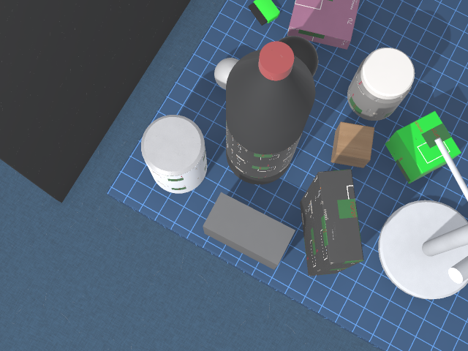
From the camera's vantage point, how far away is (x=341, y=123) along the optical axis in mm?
814

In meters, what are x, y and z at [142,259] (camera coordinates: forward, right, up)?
(1.663, -0.240, -0.219)

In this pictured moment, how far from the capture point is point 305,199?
0.780m

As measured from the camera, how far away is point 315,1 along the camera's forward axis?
0.870 metres

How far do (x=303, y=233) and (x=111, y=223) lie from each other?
3.145 feet

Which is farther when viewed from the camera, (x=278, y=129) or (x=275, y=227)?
(x=275, y=227)

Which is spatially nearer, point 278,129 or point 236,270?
point 278,129

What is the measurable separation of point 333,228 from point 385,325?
0.717 feet

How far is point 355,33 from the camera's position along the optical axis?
0.890 meters

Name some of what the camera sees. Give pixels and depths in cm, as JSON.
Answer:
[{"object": "jar", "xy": [381, 83], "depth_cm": 77.2}, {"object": "cube", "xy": [352, 145], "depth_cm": 80.7}]

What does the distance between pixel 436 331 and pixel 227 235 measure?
11.57 inches

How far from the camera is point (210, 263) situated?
1662 mm

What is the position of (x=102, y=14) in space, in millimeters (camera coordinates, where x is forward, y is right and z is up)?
(1332, -275, 338)

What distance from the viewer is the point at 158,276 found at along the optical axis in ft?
5.423

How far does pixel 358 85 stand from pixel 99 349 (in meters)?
1.102

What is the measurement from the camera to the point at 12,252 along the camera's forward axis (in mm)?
1663

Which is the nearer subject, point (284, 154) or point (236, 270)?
point (284, 154)

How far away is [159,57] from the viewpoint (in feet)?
5.879
